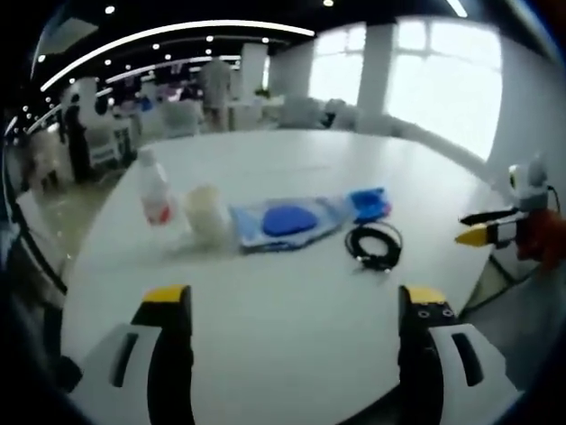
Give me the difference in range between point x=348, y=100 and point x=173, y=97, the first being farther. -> Around 2.4 ft deeper.
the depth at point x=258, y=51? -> Roughly 13.1 ft.
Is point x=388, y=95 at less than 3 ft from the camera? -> no
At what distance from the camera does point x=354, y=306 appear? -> The depth is 0.8 ft.
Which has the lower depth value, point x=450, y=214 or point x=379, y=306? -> Point x=379, y=306, by the look of it.
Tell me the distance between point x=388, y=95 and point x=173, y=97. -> The distance is about 10.6 ft.
